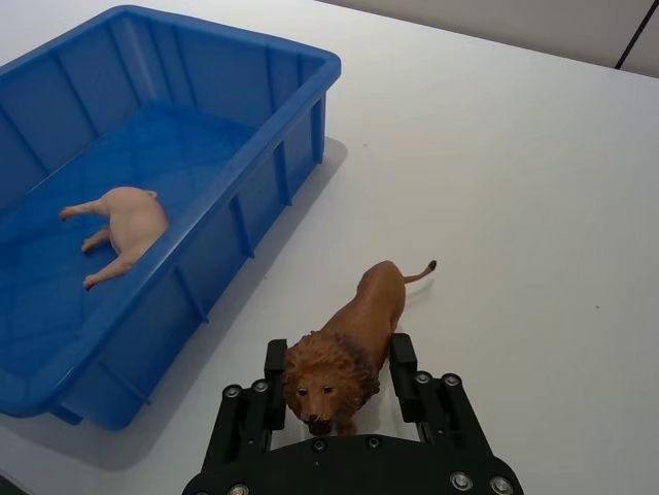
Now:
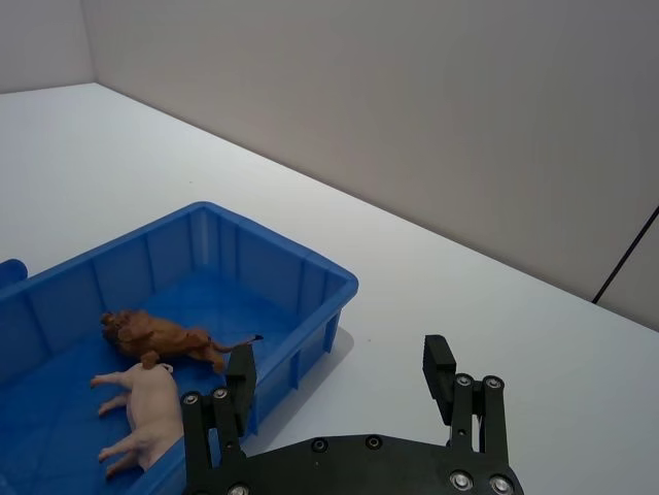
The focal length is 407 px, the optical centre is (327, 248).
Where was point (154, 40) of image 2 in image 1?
out of view
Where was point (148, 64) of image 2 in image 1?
out of view
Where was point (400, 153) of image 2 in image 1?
out of view
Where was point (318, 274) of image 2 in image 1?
[289, 64]
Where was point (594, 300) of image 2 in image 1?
[617, 65]
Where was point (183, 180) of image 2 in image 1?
hidden
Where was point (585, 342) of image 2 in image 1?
[613, 110]
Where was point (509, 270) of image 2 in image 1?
[516, 52]
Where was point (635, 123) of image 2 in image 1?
out of view
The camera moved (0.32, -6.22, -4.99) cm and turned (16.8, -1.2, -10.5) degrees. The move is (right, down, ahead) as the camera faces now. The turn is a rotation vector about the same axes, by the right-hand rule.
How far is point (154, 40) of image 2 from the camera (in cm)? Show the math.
In image 1: out of view, so can't triangulate
Estimated depth ≈ 68.5 cm
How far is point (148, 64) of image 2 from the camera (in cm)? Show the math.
In image 1: out of view, so can't triangulate
Estimated depth ≈ 72.0 cm
